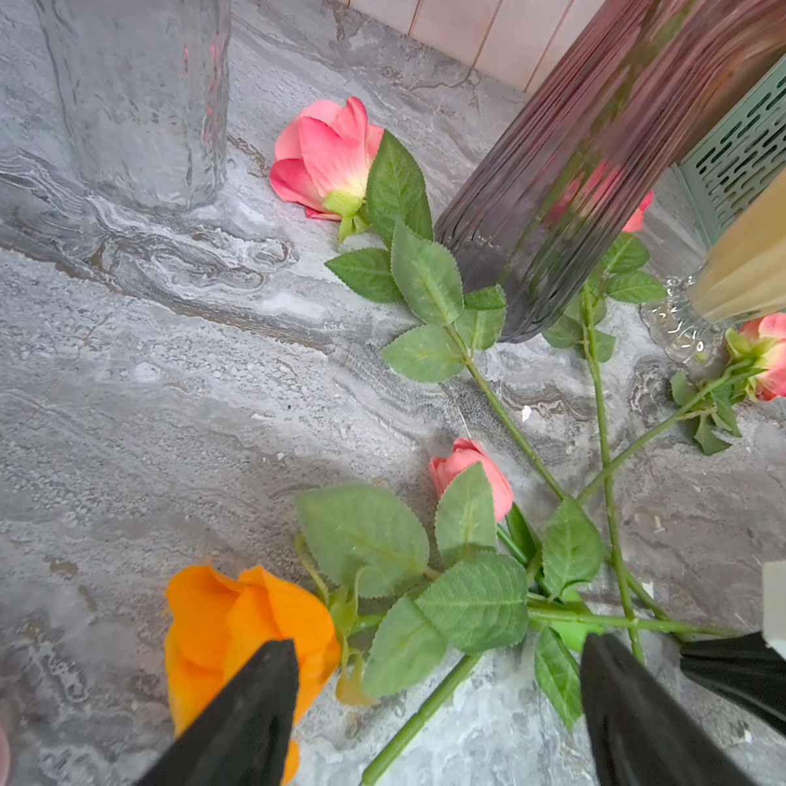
### Estimate the small pink tulip near x=329, y=143's real width, not how big it looks in the image. Report lengths in centimeters. Round it.
About 5 centimetres.

### Compare the depth of the orange rose near x=255, y=610 and the small pink tulip near x=329, y=143; which is closer to the camera?
The orange rose.

### Depth comparison between the pink rose near x=469, y=451 and the thin green stem near x=443, y=692: which is farther?
The pink rose.

